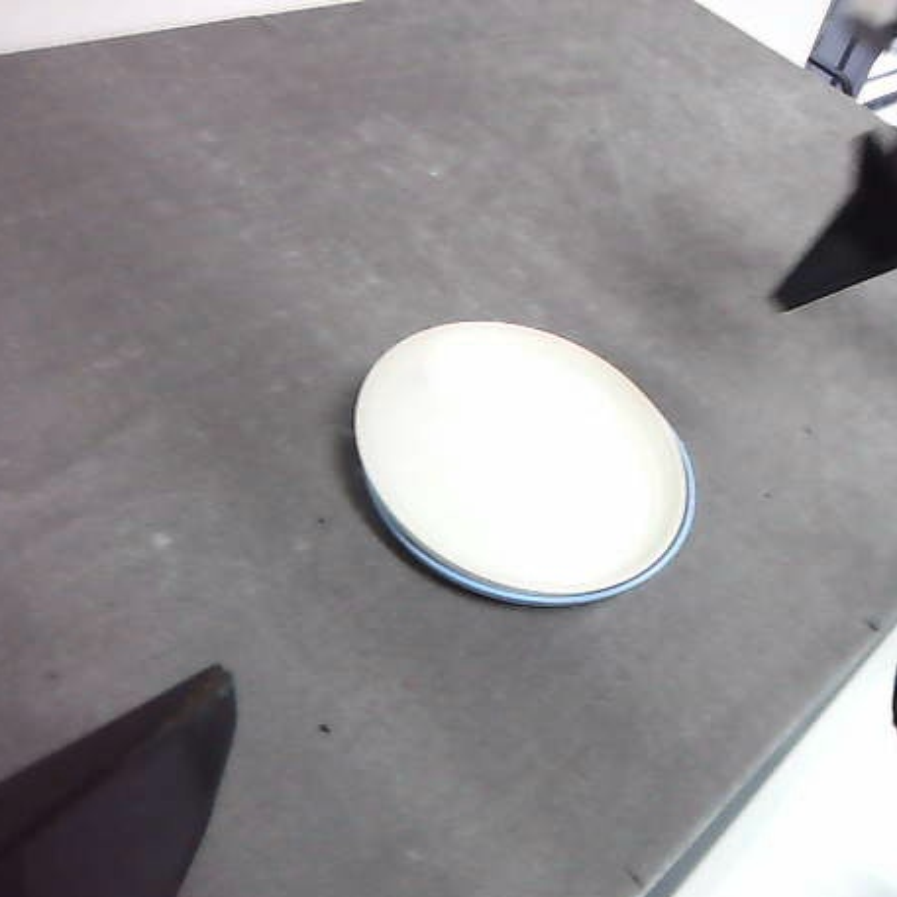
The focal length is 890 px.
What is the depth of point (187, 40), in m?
0.79
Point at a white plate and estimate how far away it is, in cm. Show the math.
Location: (521, 466)
Edges: (364, 387), (680, 545)
Span in pixels = √((680 − 364)² + (545 − 387)²) = 353 px
True span ≈ 20.5 cm
Distance = focal length × true span / span in pixels = 890 × 20.5 / 353 = 51.7 cm
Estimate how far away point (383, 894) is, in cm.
38.1
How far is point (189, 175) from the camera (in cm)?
66.7
